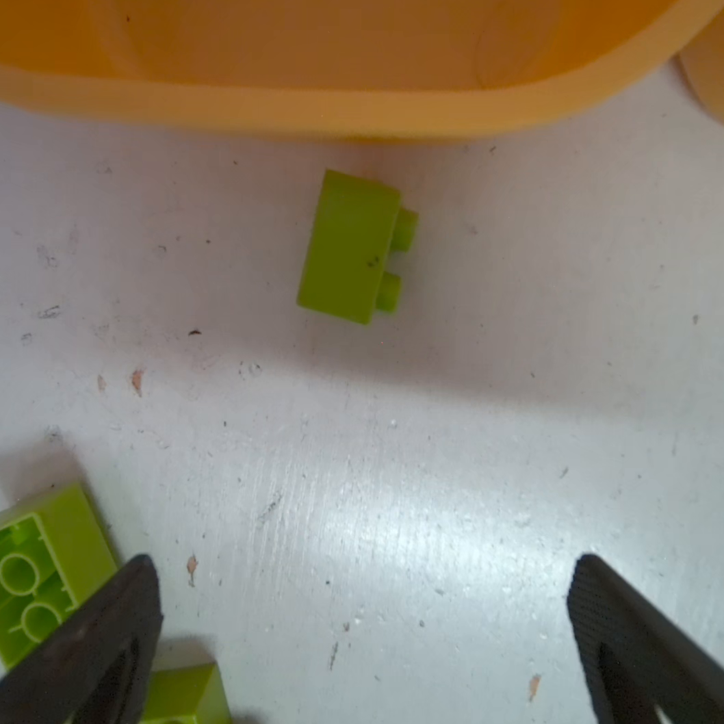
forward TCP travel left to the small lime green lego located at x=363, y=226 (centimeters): 4.7
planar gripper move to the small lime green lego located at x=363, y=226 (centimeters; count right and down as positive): (0.1, -5.8)
